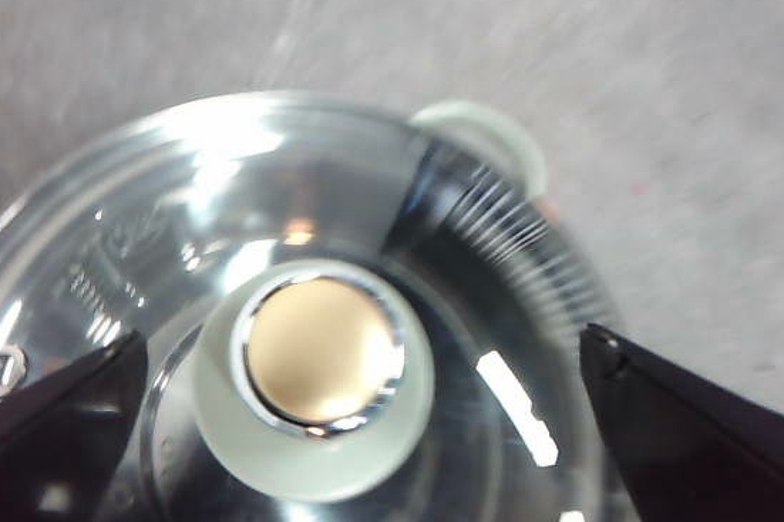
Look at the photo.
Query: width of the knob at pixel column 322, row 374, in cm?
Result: Around 6.8 cm across.
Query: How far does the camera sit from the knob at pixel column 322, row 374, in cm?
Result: The knob at pixel column 322, row 374 sits about 16.8 cm away.
